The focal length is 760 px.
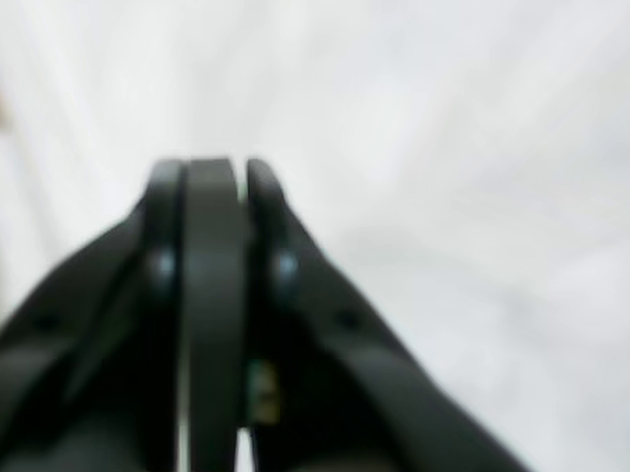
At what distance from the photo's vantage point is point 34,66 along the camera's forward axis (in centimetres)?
18.4

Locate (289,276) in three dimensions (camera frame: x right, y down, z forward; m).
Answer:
(-0.004, 0.005, 0.096)

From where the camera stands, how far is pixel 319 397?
87mm

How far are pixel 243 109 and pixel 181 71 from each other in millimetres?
18

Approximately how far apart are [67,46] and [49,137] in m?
0.023

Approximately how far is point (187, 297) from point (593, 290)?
0.276 feet

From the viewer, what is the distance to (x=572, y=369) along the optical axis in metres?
0.148

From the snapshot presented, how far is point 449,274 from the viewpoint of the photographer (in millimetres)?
155

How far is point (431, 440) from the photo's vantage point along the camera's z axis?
0.071 m

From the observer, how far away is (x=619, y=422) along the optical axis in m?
0.145

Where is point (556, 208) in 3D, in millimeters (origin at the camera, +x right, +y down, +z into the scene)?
(44, -5, 148)

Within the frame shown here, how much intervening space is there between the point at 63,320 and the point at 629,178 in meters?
0.105

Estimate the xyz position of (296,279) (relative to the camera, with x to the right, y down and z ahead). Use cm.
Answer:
(-0.3, 0.5, 9.6)

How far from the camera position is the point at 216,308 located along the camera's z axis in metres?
0.095

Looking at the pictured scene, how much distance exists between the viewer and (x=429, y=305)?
156 millimetres

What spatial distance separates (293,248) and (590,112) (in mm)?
73

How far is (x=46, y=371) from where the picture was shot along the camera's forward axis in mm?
75
